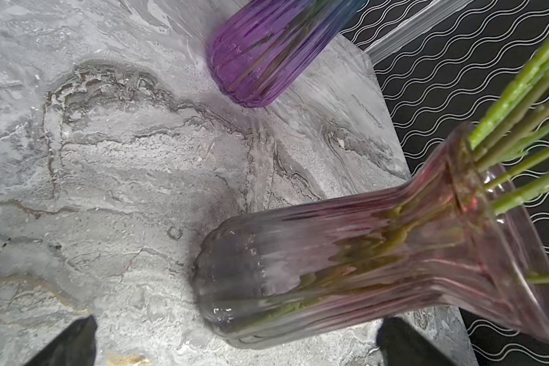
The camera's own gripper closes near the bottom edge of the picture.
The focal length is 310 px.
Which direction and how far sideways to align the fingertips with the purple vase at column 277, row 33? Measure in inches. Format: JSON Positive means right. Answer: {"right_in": 1.5}
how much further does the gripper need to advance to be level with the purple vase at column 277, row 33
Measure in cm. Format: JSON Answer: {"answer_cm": 28.9}
